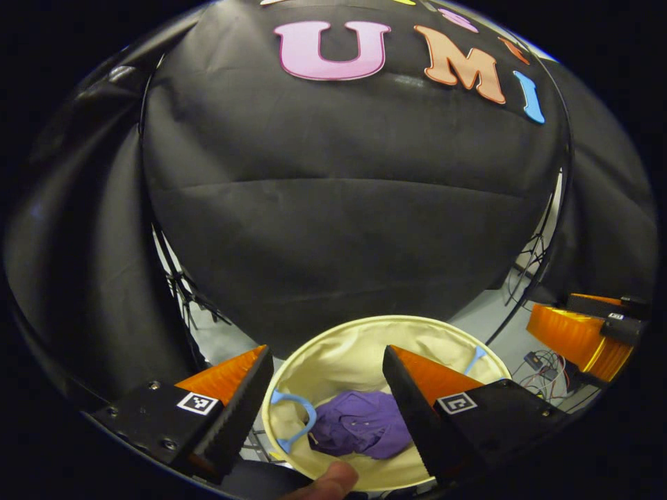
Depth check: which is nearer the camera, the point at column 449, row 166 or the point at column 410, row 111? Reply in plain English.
The point at column 410, row 111 is the nearer one.
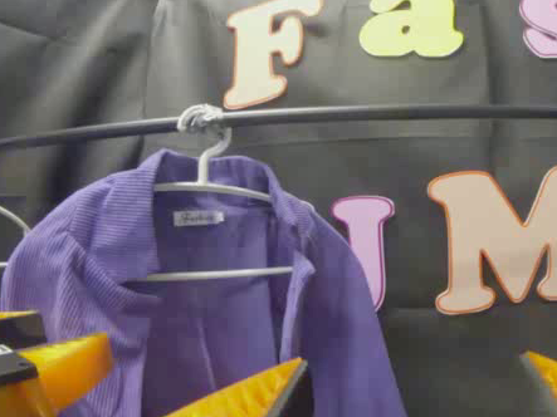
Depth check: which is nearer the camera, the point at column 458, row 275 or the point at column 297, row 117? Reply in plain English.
The point at column 297, row 117 is the nearer one.
